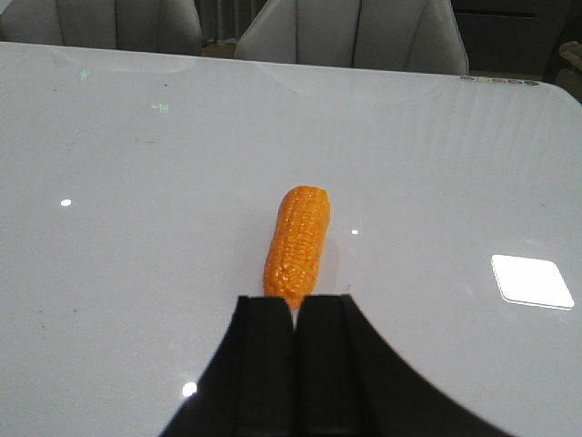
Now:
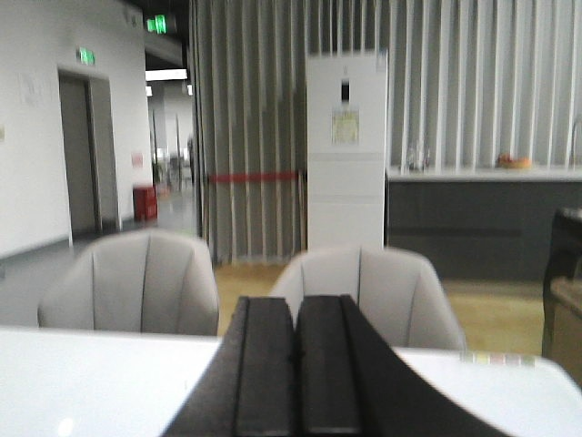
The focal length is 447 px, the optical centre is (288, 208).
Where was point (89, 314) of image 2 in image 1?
[58, 38]
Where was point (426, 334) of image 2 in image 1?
[428, 60]
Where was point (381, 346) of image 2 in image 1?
on the gripper
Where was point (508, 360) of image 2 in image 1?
[511, 81]
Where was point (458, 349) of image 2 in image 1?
[460, 73]
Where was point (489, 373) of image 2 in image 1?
[489, 89]
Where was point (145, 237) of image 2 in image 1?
out of view
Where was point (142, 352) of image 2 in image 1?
[117, 59]
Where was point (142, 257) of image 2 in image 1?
out of view
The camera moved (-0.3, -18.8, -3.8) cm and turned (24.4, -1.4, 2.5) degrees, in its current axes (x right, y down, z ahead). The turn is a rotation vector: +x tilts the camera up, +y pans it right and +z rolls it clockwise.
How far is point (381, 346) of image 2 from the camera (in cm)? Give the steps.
In image 1: it moves with the camera, so can't triangulate
Estimated depth ≈ 9.0 cm
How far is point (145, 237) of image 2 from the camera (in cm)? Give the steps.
In image 1: out of view, so can't triangulate
Estimated depth ≈ 135.2 cm
